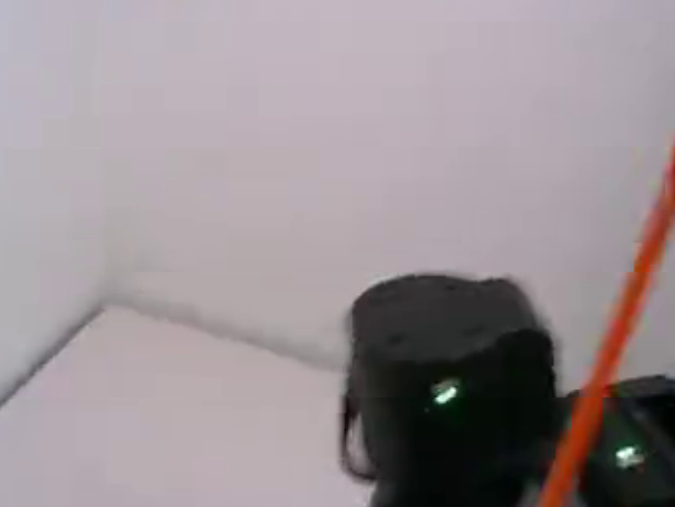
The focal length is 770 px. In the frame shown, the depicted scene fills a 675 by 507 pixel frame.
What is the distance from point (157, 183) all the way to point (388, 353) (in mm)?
802

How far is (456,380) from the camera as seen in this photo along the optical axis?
0.252 meters

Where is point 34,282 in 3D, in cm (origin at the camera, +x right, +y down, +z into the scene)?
(-34.4, 3.3, 86.6)

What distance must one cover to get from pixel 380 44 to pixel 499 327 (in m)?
0.672

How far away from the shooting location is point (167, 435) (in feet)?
2.851

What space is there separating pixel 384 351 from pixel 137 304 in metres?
0.885

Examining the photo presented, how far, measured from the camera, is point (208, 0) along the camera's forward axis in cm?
89.8

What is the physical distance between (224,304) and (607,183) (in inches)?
20.66

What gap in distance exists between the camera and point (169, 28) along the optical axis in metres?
0.919

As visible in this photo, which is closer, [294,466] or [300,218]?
[294,466]

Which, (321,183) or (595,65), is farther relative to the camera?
(321,183)

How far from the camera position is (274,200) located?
983mm

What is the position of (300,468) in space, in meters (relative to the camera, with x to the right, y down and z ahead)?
(-0.042, 0.240, 0.869)

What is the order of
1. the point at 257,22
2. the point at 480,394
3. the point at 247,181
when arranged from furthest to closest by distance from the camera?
1. the point at 247,181
2. the point at 257,22
3. the point at 480,394

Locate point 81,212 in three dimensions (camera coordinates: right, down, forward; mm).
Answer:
(-315, -51, 937)

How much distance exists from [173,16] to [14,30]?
25.0cm

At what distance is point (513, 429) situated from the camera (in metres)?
0.269

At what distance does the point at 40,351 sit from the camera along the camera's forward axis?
0.928 m

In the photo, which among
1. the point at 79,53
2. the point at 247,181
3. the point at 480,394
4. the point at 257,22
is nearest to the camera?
the point at 480,394

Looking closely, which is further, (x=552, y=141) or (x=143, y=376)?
(x=143, y=376)

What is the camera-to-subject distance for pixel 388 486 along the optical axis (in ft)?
0.913

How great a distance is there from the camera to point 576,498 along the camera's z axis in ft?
0.959

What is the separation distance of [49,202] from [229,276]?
0.895 ft
